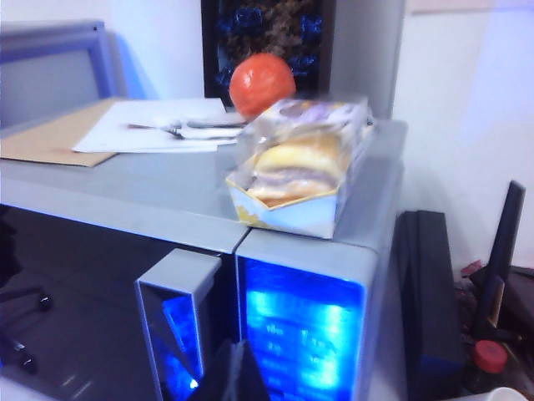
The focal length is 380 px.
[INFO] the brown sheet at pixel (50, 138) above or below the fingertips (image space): above
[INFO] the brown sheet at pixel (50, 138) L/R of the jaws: left
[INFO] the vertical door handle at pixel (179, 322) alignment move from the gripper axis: left 1.7 inches / down 3.5 inches
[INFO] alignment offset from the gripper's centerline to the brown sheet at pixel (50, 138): left 9.0 inches / down 2.8 inches
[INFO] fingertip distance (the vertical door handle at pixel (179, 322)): 5.0 inches
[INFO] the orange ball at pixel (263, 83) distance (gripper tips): 14.3 inches
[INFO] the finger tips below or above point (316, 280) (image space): below
